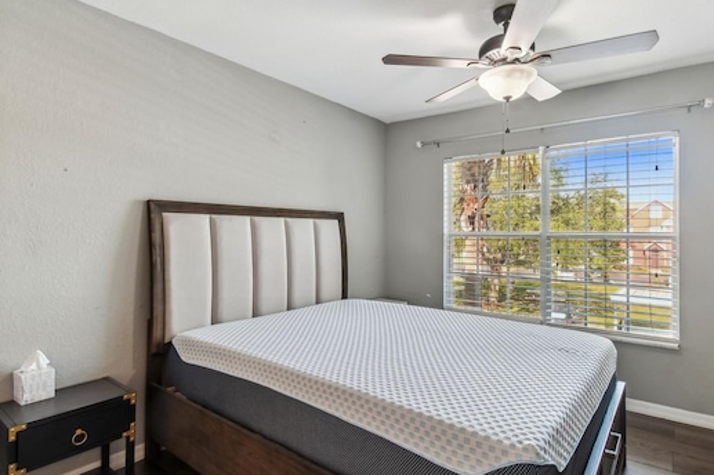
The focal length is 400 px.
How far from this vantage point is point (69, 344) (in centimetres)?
217

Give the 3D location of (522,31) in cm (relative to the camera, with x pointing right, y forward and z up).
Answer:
(73, 167, 91)

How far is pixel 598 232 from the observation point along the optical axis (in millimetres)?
2965

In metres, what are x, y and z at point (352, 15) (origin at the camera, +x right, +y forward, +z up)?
(-0.02, 2.13, 1.20)

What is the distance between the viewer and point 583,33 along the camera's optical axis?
2.18 metres

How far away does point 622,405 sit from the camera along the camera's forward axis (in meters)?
2.10

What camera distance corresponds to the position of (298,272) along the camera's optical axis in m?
3.10

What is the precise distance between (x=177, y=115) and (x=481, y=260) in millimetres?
2719

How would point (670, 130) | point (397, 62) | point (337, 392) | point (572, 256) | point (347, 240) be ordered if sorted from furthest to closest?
point (347, 240) > point (572, 256) > point (670, 130) > point (397, 62) > point (337, 392)

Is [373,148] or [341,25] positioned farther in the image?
[373,148]

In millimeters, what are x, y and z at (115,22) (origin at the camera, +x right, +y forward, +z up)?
(-1337, 2294, 1202)

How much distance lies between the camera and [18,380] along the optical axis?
1943 mm

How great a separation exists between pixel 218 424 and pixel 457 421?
1.25m

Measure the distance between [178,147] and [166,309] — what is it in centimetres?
101

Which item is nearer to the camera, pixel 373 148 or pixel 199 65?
pixel 199 65

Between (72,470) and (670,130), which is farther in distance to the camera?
(670,130)

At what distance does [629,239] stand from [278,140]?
9.20 ft

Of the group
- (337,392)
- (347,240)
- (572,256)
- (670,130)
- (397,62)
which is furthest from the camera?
(347,240)

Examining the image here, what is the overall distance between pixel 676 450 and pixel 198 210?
3.30 m

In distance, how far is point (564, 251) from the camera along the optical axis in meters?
3.15

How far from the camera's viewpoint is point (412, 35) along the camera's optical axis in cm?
230

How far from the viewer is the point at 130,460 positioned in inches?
81.4

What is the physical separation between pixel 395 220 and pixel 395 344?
2.28 m
